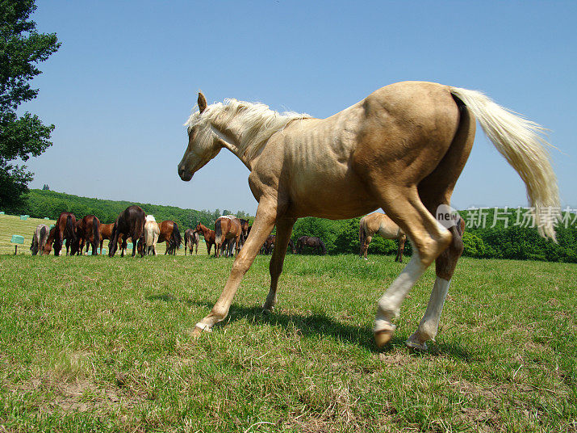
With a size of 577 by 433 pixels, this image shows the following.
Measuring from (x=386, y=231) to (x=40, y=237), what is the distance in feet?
57.9

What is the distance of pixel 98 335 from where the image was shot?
3.02 m

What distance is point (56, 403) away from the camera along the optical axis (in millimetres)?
2020

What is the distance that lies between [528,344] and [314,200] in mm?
2460

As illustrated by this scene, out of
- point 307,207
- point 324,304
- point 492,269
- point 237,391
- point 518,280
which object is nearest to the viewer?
point 237,391

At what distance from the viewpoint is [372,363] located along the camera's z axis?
2629 mm

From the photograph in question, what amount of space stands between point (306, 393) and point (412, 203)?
155cm

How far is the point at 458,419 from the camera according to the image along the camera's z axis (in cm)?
194

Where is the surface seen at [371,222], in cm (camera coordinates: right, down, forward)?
(396, 28, 1684)

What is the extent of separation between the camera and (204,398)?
2.02 m

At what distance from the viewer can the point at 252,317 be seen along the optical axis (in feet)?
12.5

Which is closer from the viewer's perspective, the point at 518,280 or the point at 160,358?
the point at 160,358

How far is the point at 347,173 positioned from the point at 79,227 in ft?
61.5

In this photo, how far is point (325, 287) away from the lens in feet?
20.5

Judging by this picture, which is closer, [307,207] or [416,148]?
[416,148]

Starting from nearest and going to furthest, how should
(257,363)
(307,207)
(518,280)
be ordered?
(257,363), (307,207), (518,280)

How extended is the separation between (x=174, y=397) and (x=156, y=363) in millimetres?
541

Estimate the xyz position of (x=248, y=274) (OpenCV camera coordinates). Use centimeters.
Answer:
(-92, 134, 825)

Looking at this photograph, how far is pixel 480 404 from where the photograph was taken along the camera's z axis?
2096mm

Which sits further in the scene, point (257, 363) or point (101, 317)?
point (101, 317)

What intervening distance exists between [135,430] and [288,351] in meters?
1.32

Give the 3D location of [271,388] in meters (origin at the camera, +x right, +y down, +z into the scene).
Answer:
(-0.10, 1.05, 2.18)

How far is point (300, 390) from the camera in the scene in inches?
83.5
